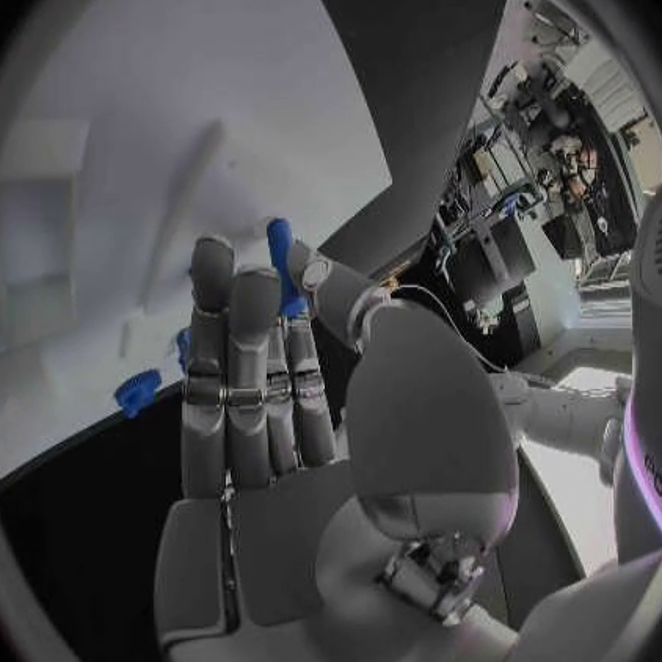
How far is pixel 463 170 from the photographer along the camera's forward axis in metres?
0.92

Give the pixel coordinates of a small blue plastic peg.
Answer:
(280, 261)

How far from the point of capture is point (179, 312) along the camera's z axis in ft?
0.47

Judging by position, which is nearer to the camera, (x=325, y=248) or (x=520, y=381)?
(x=325, y=248)

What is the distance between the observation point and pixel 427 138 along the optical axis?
14.0 centimetres

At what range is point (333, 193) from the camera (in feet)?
0.48

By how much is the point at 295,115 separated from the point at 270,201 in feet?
0.15

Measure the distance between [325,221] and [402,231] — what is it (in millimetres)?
248

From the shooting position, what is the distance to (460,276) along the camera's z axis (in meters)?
1.05

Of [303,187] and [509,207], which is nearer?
[303,187]

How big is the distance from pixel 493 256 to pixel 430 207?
0.87 m

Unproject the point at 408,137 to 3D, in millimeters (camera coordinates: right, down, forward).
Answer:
(59, -120, 130)

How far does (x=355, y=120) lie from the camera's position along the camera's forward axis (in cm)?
9.4

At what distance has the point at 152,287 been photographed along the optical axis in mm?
98

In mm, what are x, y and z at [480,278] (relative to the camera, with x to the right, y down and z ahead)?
(821, -239, 972)

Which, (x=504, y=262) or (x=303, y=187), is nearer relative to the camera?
(x=303, y=187)

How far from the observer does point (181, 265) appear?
103 mm

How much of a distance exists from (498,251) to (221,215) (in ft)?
4.00
